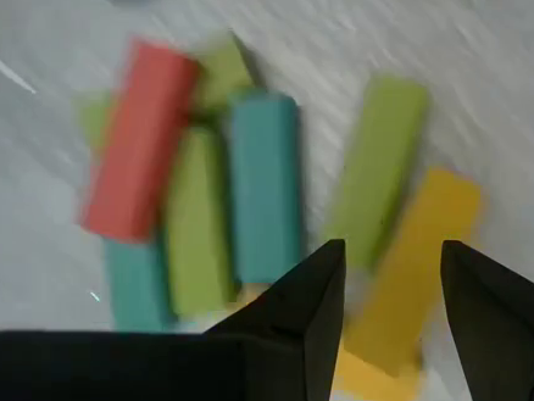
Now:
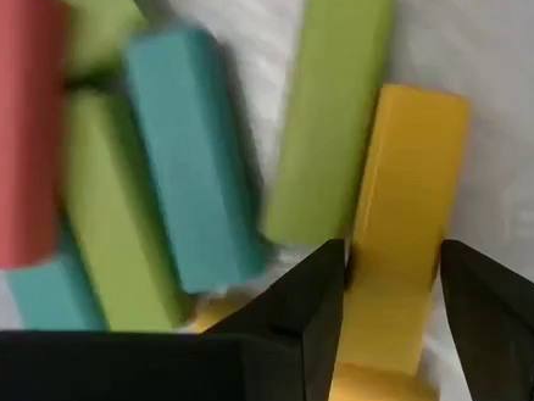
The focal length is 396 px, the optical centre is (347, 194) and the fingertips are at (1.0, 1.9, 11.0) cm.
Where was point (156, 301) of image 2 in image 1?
[216, 283]
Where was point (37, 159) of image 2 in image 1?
[160, 170]
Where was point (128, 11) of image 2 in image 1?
[240, 77]
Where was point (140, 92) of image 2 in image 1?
[238, 137]
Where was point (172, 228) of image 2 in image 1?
[240, 235]
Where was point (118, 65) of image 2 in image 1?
[225, 113]
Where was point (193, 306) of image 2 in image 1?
[239, 290]
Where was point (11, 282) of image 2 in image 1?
[110, 253]
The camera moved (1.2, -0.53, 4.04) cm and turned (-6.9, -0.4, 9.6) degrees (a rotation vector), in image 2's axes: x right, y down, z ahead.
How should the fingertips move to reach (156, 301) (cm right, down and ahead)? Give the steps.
In image 1: (216, 283)
Lens distortion: small
With the camera's turn undone = (216, 283) rotated by (6.9, 0.4, -9.6) degrees = (234, 254)
Parallax in x = 234 - 156 = 78 px
Pixels from centre = 234 - 347 = -113 px
Depth = (focal length * move right - pixels from centre * move ahead) / parallax = (396 * 1.2 - (-113) * 4.04) / 78 = (475.2 - (-456.52)) / 78 = 931.72 / 78 = 11.9 cm
Right of the camera = (x - centre x) * depth / focal length = (156 - 347) * 11.9 / 396 = -5.7 cm
Down from the camera = (y - centre y) * depth / focal length = (301 - 194) * 11.9 / 396 = 3.2 cm
From the fingertips = (right, down, depth) - fingertips = (-5.7, 3.2, 11.9) - (1.0, 1.9, 11.0) = (-6.7, 1.3, 0.9) cm
Would closing now pinch that exact spot? no
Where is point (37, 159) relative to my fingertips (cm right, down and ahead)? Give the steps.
In image 1: (160, 170)
Lens distortion: small
With the camera's turn undone = (160, 170) rotated by (6.9, 0.4, -9.6) degrees = (156, 154)
Parallax in x = 156 - 37 = 119 px
Pixels from centre = 156 - 347 = -191 px
Depth = (focal length * move right - pixels from centre * move ahead) / parallax = (396 * 1.2 - (-191) * 4.04) / 119 = (475.2 - (-771.64)) / 119 = 1246.84 / 119 = 10.5 cm
Right of the camera = (x - centre x) * depth / focal length = (37 - 347) * 10.5 / 396 = -8.2 cm
Down from the camera = (y - centre y) * depth / focal length = (159 - 194) * 10.5 / 396 = -0.9 cm
From the fingertips = (right, down, depth) - fingertips = (-8.2, -0.9, 10.5) - (1.0, 1.9, 11.0) = (-9.2, -2.8, -0.5) cm
Would closing now pinch that exact spot? no
